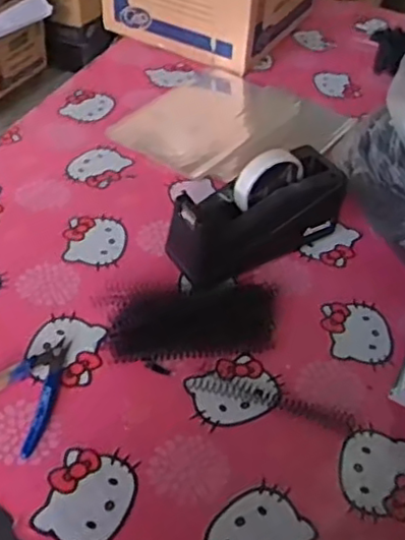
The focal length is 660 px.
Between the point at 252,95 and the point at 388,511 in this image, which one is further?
the point at 252,95

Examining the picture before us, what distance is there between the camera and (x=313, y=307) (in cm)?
73.4

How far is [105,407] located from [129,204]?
0.956ft

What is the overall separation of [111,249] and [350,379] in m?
0.31

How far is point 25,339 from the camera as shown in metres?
0.69

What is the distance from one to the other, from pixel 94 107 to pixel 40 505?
23.84 inches

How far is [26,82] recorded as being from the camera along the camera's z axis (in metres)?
2.60

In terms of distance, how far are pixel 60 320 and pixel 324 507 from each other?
0.32 meters

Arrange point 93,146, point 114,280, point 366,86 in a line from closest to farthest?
point 114,280 < point 93,146 < point 366,86

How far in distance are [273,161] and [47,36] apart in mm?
2134

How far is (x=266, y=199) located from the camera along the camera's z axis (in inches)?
29.07

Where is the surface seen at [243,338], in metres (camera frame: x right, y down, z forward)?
(0.043, 0.070, 0.693)

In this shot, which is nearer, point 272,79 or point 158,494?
point 158,494

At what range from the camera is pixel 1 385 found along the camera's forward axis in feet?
2.10

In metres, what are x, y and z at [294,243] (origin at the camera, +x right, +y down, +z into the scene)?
(0.110, -0.031, 0.783)

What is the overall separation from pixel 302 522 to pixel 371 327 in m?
0.24

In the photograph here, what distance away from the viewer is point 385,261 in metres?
0.79

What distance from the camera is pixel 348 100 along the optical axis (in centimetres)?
106.8

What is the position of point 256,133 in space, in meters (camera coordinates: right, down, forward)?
(0.097, -0.243, 1.161)

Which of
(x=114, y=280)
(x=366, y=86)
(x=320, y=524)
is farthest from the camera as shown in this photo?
(x=366, y=86)

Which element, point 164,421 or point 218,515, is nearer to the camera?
point 218,515

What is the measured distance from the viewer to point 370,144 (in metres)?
0.78

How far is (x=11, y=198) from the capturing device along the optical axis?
0.83m
